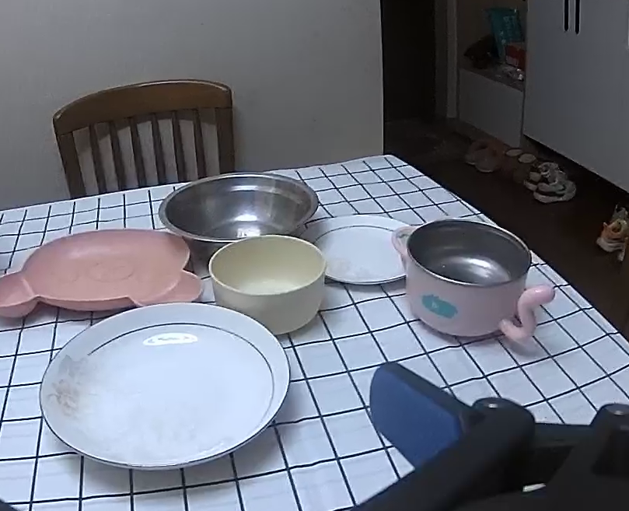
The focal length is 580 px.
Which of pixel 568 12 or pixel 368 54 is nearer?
pixel 368 54

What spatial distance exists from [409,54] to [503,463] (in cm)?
337.7

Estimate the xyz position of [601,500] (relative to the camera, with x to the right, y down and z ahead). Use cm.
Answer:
(3.9, 3.1, 6.4)

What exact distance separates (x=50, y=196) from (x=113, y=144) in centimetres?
22.8

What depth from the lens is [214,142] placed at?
1.46 metres

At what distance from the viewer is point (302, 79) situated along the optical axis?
1.48 metres

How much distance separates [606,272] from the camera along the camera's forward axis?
6.444 feet

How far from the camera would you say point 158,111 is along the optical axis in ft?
4.48

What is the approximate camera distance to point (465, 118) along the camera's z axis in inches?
127.53

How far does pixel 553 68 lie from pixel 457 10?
0.85 metres

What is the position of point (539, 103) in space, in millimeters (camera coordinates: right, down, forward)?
(1109, -698, 2580)

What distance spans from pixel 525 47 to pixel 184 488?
2.72 meters

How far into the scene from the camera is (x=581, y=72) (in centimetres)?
224.6

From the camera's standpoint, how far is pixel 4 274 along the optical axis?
0.63 meters

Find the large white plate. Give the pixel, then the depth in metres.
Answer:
(165,384), 0.478 metres

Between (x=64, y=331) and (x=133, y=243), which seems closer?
(x=64, y=331)

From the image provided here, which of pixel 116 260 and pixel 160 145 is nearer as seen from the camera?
pixel 116 260

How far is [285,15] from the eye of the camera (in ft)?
4.55
